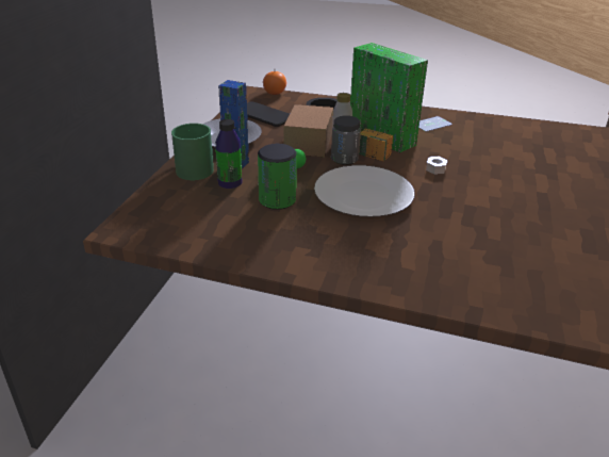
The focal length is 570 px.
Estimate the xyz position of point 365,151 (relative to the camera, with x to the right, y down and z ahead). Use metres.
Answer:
(0.138, -0.174, 1.299)

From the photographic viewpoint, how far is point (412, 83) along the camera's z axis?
123.8 centimetres

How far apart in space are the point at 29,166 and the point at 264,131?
55.3 centimetres

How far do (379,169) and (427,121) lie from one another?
12.61 inches

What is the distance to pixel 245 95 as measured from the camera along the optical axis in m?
1.176

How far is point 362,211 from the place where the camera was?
43.11 inches

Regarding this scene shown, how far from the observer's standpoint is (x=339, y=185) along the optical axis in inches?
46.70

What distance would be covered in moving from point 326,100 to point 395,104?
0.297 meters

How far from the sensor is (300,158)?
4.023 ft

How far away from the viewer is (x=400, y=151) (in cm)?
132.3

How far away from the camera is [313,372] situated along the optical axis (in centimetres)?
174.2

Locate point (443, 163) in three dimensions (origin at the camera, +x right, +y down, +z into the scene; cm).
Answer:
(29.6, -13.9, 124.0)

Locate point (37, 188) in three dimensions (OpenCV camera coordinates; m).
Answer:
(-0.621, -0.094, 1.302)

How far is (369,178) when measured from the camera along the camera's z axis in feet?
3.967

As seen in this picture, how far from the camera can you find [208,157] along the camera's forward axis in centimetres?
119.4

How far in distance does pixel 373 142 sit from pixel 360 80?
0.536 feet
